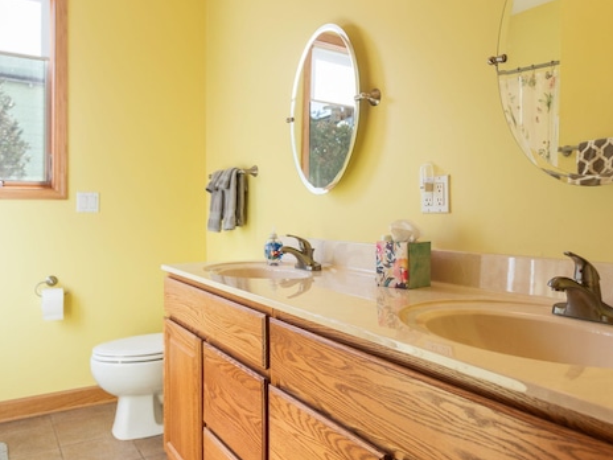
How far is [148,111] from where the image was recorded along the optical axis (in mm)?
2794

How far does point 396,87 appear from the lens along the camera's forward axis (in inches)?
63.4

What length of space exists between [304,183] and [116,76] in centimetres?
141

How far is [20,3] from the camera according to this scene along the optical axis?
2.49 metres

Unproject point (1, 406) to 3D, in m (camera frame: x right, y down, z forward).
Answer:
(-1.55, 0.89, 2.44)

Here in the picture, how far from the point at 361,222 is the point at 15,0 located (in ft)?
7.28

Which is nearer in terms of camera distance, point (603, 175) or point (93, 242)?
point (603, 175)

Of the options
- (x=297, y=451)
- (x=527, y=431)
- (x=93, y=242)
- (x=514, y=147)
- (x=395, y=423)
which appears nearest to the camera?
(x=527, y=431)

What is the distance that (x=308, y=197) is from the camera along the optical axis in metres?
2.06

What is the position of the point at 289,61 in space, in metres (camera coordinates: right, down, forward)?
(-0.08, -0.76, 2.16)

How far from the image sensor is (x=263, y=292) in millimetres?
1263

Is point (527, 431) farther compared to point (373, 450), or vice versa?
point (373, 450)

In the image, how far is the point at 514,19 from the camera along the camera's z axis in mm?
1231

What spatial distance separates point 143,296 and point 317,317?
210 cm

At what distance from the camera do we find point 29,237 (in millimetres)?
2488

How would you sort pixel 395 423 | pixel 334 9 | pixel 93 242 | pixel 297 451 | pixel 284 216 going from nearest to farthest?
pixel 395 423
pixel 297 451
pixel 334 9
pixel 284 216
pixel 93 242

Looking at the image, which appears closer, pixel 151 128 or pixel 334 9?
pixel 334 9

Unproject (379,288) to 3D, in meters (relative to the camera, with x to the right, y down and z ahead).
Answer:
(0.20, 0.16, 1.31)

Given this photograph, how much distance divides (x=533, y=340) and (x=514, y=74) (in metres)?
0.67

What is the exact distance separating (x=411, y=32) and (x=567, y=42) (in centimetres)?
53

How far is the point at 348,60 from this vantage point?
177 centimetres

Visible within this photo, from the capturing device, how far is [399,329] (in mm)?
859

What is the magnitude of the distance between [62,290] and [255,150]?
4.15 ft
